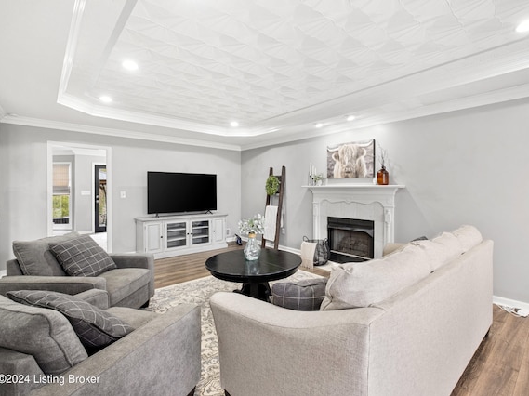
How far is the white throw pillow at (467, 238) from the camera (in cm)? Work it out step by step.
Edge pixels: (459, 244), (480, 232)
Real size ≈ 18.8 cm
Apparent size = √((480 − 459)² + (244 − 232)²) = 24 px
Focal length ≈ 280 px
Depth = focal length × real size / apparent size = 280 × 18.8 / 24 = 219.3 cm
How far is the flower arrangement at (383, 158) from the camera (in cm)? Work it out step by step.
Edge pixels: (381, 143), (386, 169)
Real size ≈ 40.1 cm
Apparent size = √((386 − 381)² + (169 − 143)²) = 26 px
Depth = focal length × real size / apparent size = 280 × 40.1 / 26 = 431.8 cm
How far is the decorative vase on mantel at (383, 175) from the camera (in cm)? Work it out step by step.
Edge pixels: (383, 165), (382, 185)
Real size ≈ 29.0 cm
Apparent size = √((383 − 382)² + (185 − 165)²) = 20 px
Depth = focal length × real size / apparent size = 280 × 29.0 / 20 = 406.0 cm
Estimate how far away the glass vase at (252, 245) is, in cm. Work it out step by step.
Edge pixels: (254, 233), (250, 261)
Real size ≈ 31.8 cm
Apparent size = √((254 − 250)² + (261 − 233)²) = 28 px
Depth = focal length × real size / apparent size = 280 × 31.8 / 28 = 318.0 cm
